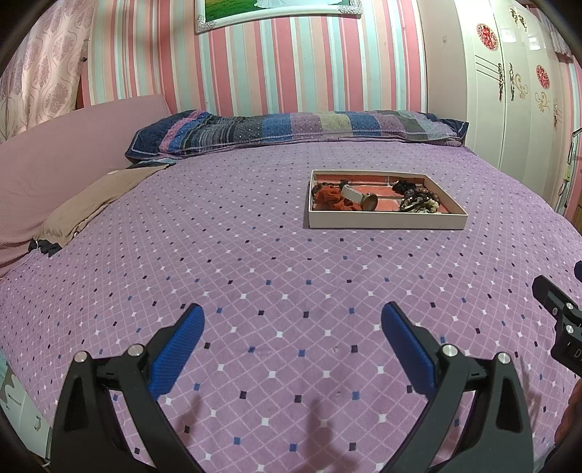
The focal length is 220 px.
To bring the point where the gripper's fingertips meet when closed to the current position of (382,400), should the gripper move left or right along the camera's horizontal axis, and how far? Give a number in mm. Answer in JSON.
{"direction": "right", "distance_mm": 83}

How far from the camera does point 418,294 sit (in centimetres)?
25.1

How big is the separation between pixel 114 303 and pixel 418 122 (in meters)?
1.643

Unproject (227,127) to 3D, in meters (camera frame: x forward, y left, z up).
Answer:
(1.189, 0.380, 0.670)

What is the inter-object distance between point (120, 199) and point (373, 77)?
6.202 feet

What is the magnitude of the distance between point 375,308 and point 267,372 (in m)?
0.142

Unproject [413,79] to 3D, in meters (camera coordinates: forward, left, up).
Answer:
(1.317, -1.023, 1.339)

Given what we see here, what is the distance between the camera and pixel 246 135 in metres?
1.134

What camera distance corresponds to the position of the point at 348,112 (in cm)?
123.6

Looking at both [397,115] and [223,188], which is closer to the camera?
[223,188]

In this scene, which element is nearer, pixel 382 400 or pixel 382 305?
pixel 382 400

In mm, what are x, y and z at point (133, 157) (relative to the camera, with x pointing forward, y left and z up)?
(1142, 1042, 540)

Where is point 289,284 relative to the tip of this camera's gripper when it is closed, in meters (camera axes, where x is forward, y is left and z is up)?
(0.160, 0.002, -0.025)

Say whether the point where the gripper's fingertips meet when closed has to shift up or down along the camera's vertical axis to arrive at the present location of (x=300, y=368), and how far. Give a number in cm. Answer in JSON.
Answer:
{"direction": "down", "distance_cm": 9.1}

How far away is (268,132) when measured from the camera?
1.121 meters

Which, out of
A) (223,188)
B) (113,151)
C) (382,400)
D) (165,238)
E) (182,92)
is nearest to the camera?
(382,400)

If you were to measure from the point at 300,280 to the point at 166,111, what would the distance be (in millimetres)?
2048

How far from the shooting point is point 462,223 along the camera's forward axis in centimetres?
36.0

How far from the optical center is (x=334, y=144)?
1030mm

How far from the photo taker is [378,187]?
547mm

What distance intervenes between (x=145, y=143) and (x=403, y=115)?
176.5 cm

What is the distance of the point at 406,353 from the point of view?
0.074 metres

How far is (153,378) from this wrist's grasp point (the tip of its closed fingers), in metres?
0.090

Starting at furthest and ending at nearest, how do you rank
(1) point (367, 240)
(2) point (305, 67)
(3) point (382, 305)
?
(2) point (305, 67) → (1) point (367, 240) → (3) point (382, 305)

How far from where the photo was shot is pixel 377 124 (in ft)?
3.546

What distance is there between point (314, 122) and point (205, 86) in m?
1.149

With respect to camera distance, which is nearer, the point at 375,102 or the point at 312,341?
the point at 312,341
